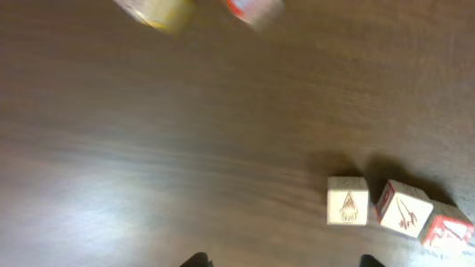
camera range to the block near (348,193):
9.0 inches
true width of the block near (348,193):
1.3 inches
